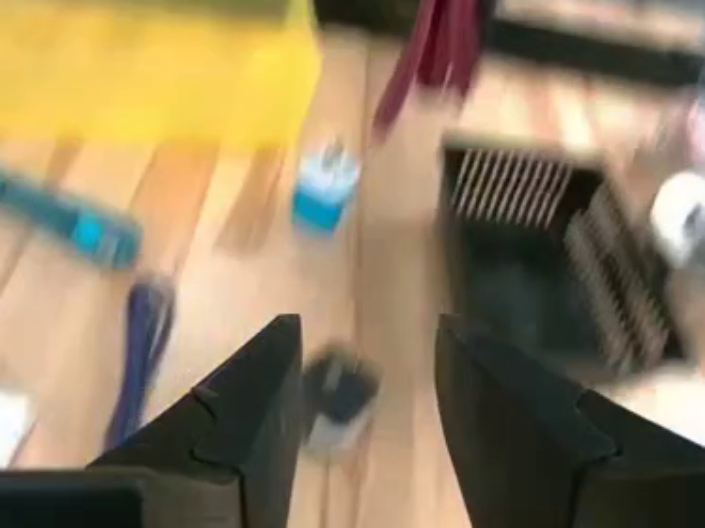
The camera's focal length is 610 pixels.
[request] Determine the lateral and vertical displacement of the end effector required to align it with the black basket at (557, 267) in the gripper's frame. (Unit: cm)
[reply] right 14.2, down 9.9
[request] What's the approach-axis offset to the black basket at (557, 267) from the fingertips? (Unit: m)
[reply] 0.270
